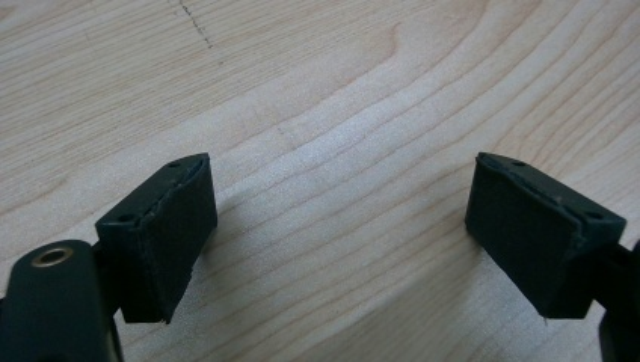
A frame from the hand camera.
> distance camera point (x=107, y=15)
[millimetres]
About 143 mm.
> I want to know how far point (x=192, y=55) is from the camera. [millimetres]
Close to 135 mm.
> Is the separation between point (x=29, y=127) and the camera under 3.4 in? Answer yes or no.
no
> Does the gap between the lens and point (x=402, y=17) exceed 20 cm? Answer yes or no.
no
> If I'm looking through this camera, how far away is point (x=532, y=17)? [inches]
I'd say 6 in.
